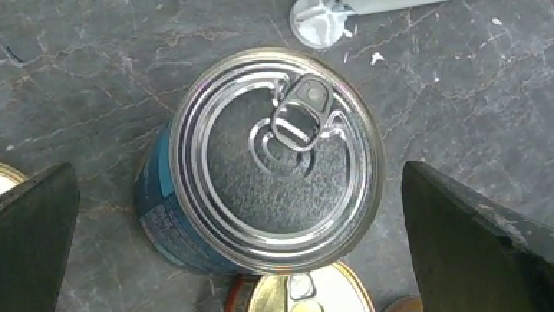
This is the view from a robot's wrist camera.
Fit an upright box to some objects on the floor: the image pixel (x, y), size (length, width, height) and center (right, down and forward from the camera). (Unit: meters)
- blue tin can: [271, 161]; [0.086, 0.082, 0.110]; [-0.019, 0.011, 0.259] m

